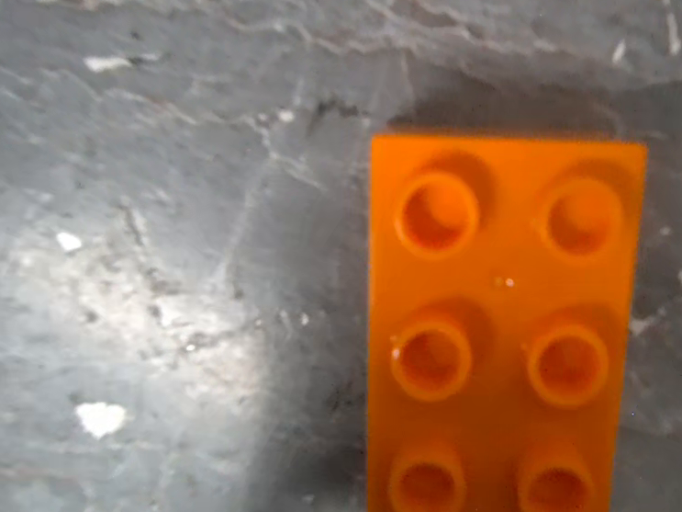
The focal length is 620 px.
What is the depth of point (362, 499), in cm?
10.3
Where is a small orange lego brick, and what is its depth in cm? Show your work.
Location: (499, 222)
Opposite edges: (369, 329), (625, 339)
Size in the image = sqrt((625 - 369)^2 + (339 - 329)^2) = 256 px
Actual size ≈ 3.1 cm
Depth = focal length * actual size / size in the image = 620 * 3.1 / 256 = 7.5 cm
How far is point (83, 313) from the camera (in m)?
0.096
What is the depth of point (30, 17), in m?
0.087
